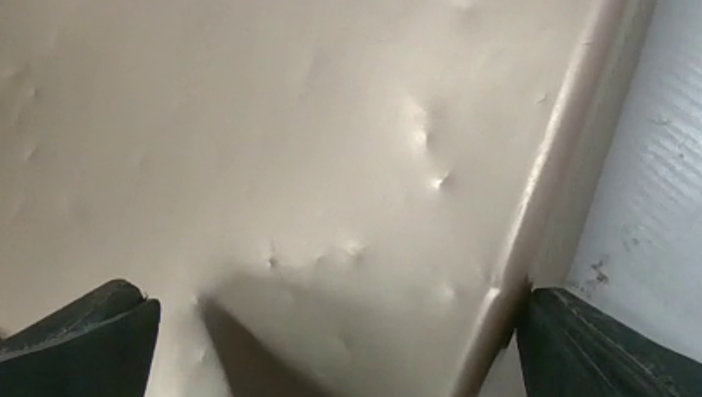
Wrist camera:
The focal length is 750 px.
1. How much distance separates the camera from pixel (687, 340)?
A: 3.8 in
B: 2.0 in
C: 13.8 in
D: 7.2 in
D: 7.2 in
2. Who's farther from the camera here, pixel (188, 304) or pixel (683, 151)?
A: pixel (683, 151)
B: pixel (188, 304)
A: pixel (683, 151)
3. How far is pixel (199, 206) from where the picture was taken?
A: 3.1 in
B: 11.9 in
C: 6.1 in
D: 1.6 in
C: 6.1 in
4. Does the camera see pixel (107, 137) from a shorter distance than pixel (395, 59)?
A: No
B: Yes
A: No
5. distance from camera to pixel (62, 268)?
A: 6.7 in
B: 3.8 in
A: 6.7 in
6. need distance pixel (107, 137) to pixel (188, 304)
A: 1.7 in
B: 0.9 in
C: 3.0 in
A: 1.7 in
